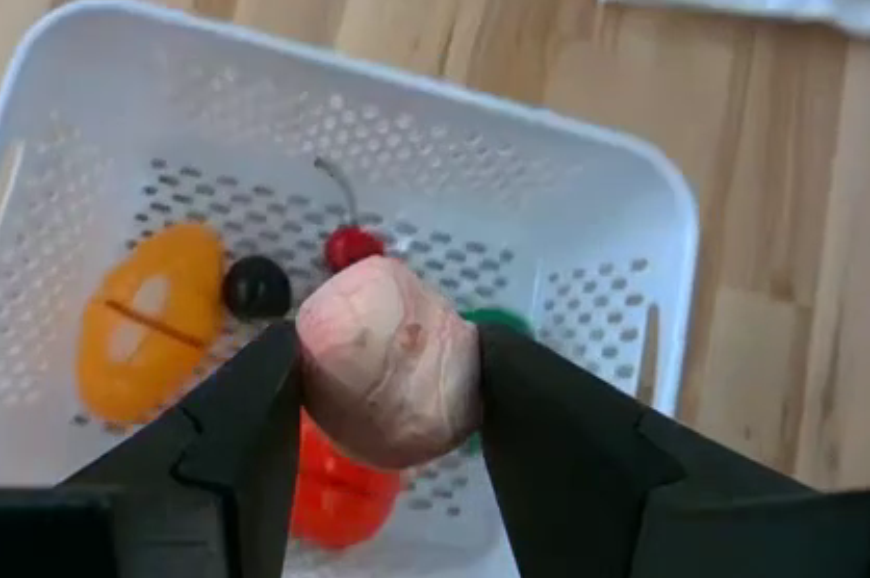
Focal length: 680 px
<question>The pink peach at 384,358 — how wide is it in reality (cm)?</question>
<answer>2.7 cm</answer>
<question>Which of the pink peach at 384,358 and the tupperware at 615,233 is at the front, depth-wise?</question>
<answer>the pink peach</answer>
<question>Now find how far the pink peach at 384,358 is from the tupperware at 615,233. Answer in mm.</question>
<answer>146 mm</answer>
